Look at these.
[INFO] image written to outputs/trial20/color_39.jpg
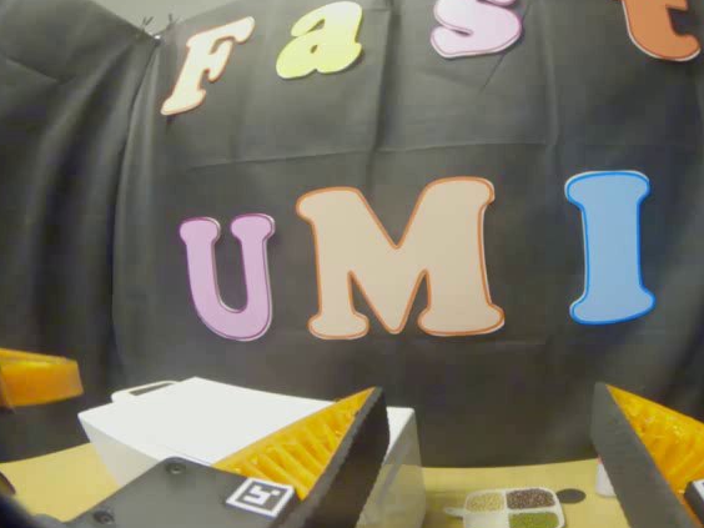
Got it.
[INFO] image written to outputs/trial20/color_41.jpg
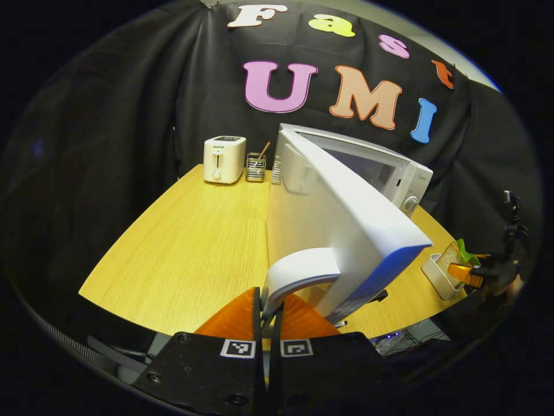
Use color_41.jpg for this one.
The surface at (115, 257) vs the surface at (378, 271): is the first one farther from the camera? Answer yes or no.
yes
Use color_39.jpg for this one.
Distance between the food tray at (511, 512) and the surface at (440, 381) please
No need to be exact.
Around 313 millimeters, point to point.
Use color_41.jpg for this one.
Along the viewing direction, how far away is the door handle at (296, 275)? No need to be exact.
93 millimeters or so.
